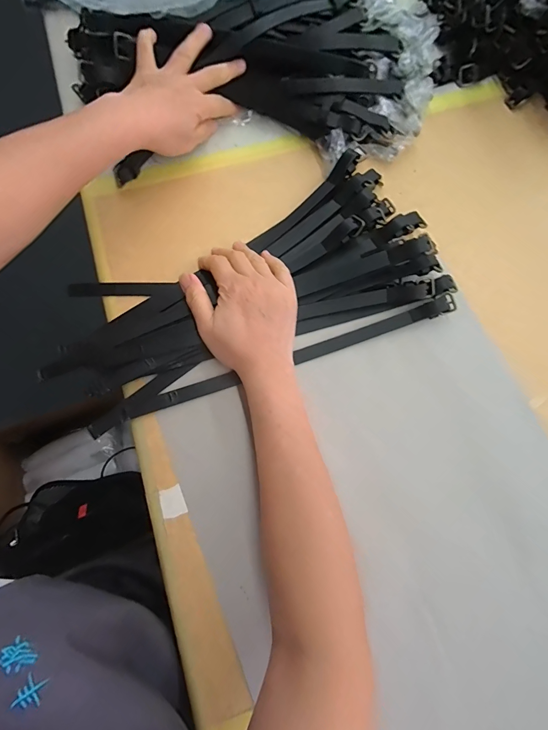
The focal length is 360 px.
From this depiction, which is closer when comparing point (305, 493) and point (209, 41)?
point (305, 493)

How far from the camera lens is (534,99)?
47.7 centimetres

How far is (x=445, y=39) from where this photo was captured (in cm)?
49.0

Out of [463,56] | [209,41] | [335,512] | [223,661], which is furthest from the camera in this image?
[463,56]

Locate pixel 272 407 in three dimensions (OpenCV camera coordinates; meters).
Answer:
(-0.001, 0.038, 0.317)

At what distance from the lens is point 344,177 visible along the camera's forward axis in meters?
0.41

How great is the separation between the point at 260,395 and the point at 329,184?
26.4 cm

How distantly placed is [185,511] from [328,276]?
0.28 m

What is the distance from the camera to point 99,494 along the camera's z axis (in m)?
0.63

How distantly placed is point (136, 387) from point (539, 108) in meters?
0.63

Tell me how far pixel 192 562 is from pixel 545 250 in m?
0.52

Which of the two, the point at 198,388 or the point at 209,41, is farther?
the point at 209,41

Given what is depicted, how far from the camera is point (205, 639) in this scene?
321 millimetres

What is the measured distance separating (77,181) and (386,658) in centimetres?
52.9

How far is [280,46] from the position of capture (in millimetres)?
415

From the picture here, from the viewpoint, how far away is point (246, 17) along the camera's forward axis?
42.7cm

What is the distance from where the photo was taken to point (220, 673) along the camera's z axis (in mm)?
311

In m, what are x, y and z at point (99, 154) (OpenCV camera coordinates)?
(-0.158, -0.191, 0.321)

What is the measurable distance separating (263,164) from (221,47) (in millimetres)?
131

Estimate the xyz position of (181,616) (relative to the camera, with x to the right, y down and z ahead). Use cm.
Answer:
(-8.5, 23.2, 32.7)

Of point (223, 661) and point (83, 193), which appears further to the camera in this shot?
point (83, 193)

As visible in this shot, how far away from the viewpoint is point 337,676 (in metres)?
0.22

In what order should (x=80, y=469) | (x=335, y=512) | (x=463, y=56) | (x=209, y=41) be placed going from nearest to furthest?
1. (x=335, y=512)
2. (x=209, y=41)
3. (x=463, y=56)
4. (x=80, y=469)
